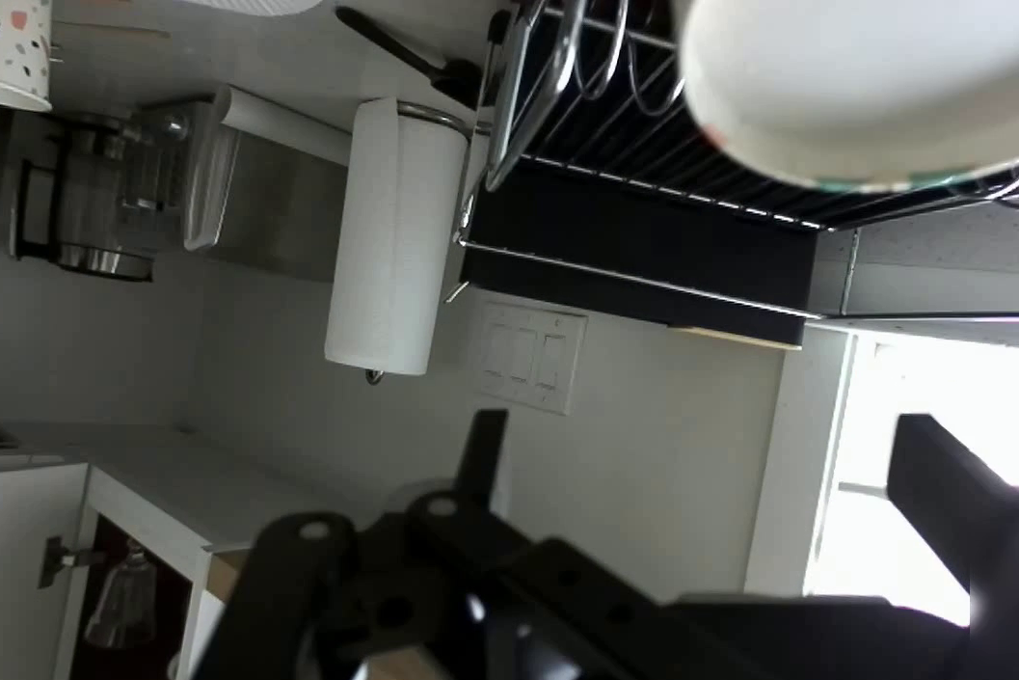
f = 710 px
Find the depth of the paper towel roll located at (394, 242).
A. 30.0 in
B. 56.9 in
A.
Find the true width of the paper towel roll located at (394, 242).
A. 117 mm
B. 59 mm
A.
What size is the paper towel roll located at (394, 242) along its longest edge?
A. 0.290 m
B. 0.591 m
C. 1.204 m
A.
